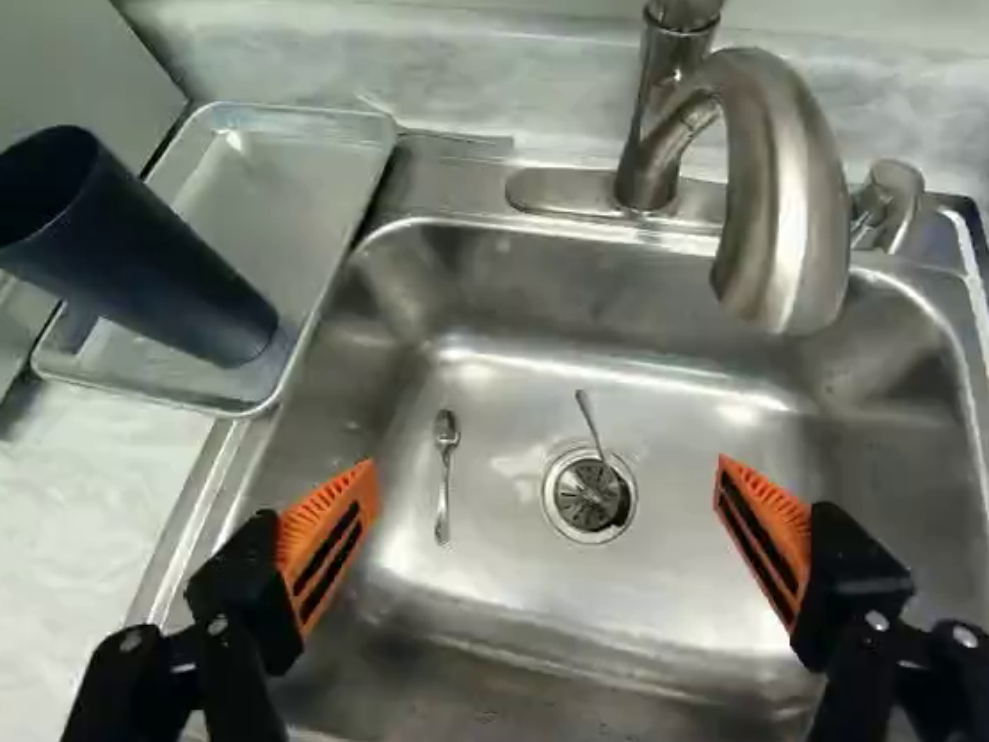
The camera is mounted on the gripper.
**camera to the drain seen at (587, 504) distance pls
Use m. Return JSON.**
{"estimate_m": 0.517}

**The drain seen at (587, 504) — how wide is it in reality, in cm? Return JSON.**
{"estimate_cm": 11.2}

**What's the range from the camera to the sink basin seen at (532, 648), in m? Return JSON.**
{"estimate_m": 0.454}

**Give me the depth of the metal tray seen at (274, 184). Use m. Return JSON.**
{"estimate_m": 0.442}

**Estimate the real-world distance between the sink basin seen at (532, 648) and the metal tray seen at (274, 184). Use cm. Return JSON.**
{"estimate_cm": 56.1}

